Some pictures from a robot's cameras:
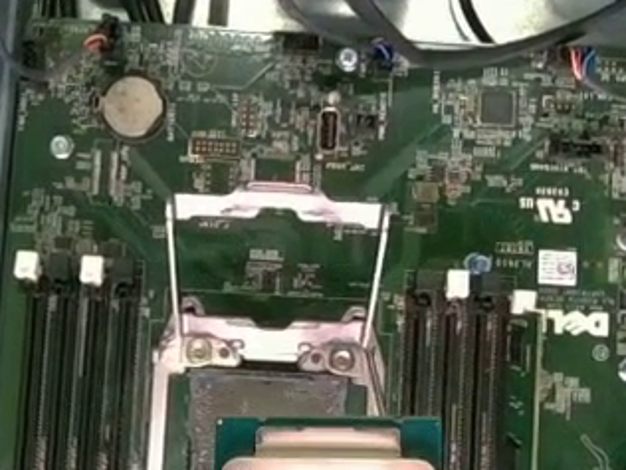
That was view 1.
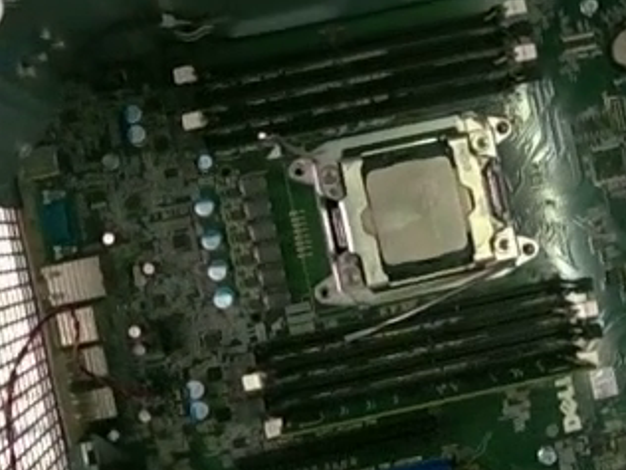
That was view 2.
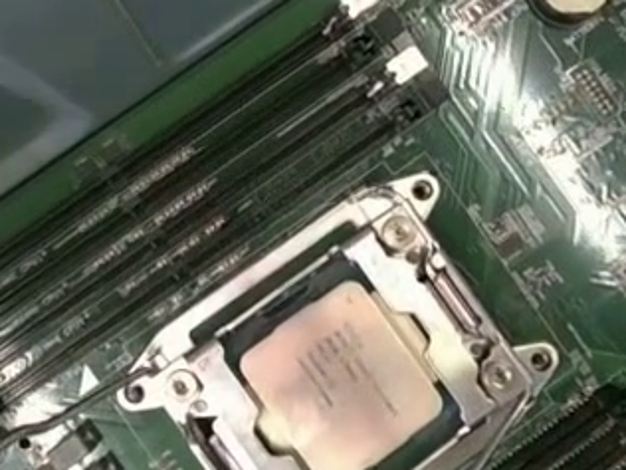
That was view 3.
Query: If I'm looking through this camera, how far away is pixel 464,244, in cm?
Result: 21.5 centimeters.
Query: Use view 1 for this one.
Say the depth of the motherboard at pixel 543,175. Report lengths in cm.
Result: 26.9 centimeters.
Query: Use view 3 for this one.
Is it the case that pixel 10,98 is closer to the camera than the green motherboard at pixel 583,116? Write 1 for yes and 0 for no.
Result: 1
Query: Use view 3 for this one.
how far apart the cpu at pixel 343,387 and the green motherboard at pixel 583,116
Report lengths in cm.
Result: 9.8 centimeters.
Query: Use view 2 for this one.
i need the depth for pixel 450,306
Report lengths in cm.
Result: 35.4 centimeters.
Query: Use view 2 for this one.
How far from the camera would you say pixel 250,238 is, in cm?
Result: 35.0 centimeters.
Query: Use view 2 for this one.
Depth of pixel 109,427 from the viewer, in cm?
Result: 34.4 centimeters.
